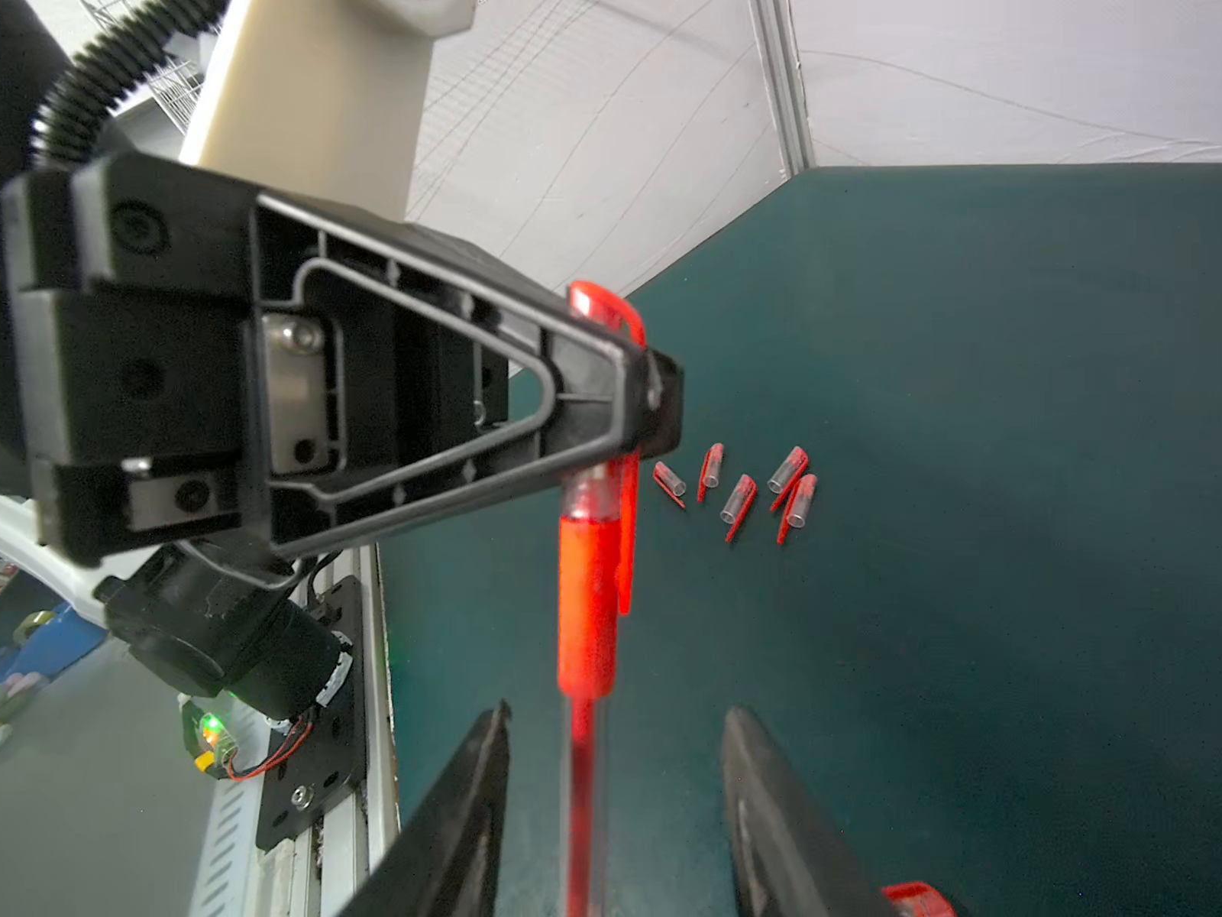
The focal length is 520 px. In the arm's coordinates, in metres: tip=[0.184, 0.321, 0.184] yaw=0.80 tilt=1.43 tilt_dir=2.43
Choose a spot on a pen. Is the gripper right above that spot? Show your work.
Pen: at (585, 587)
Where the gripper would land: (608, 741)
Gap right in the image ≈ 0.007 m, ignoring height (the point only appears left of the landing spot because of the viewpoint)
Gap up in the image ≈ 0.010 m
Image right, in the arm's axes = (cos(yaw), sin(yaw)) = (cos(0.80), sin(0.80)) = (0.697, 0.717)
Image up, in the arm's axes = (-sin(yaw), cos(yaw)) = (-0.717, 0.697)
Move = gap right × image right + gap up × image up = 0.007 × (0.697, 0.717) + 0.010 × (-0.717, 0.697) = (-0.002, 0.012) m
Goal = tip + move = (0.184, 0.321) + (-0.002, 0.012) = (0.182, 0.333) m
Length of the move = √((-0.002)² + 0.012²) = 0.012 m
Lined up (within 0.02 m)? 0.012 < 0.02, so yes
